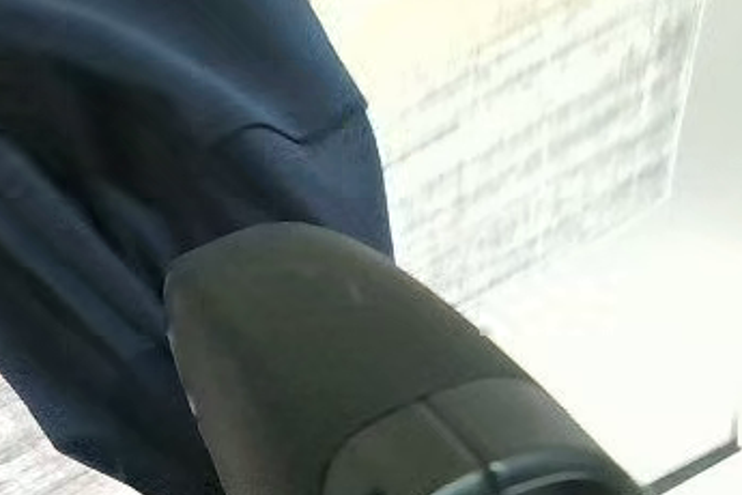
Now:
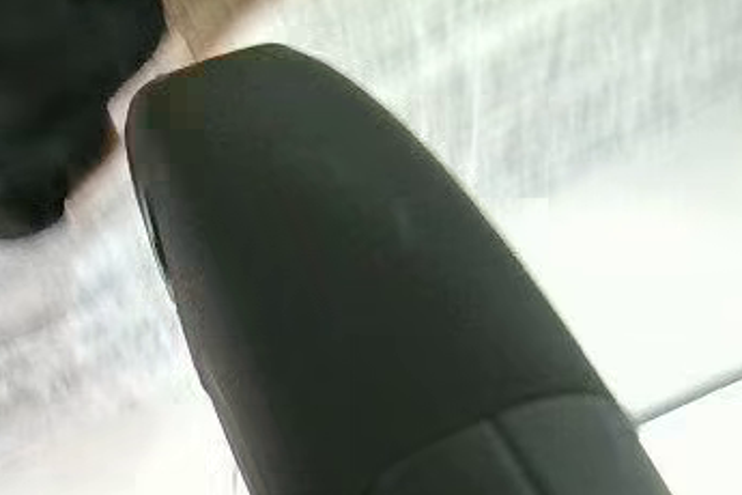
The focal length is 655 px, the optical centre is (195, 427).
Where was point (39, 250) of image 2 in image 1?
[8, 388]
